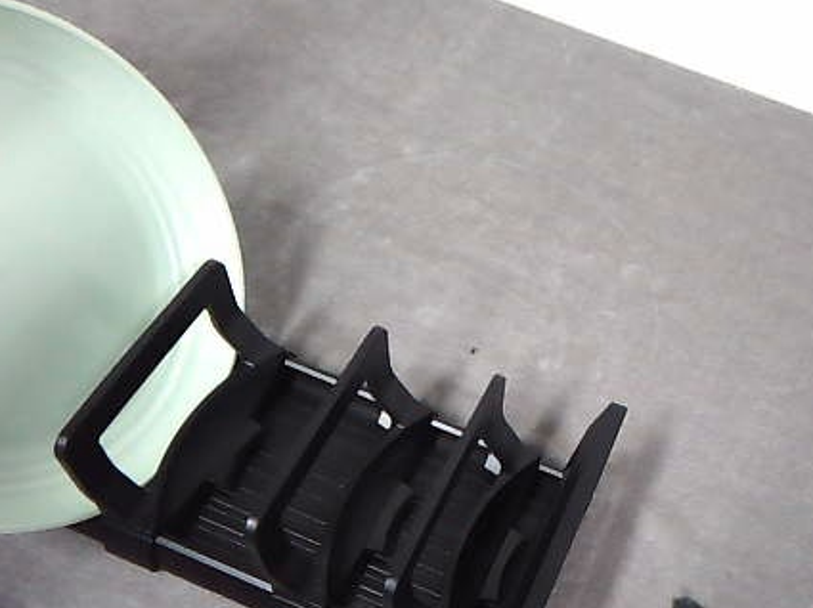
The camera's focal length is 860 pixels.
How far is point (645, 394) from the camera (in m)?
0.450
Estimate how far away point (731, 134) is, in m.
0.567
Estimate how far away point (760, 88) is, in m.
0.594
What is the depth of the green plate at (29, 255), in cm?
33.1
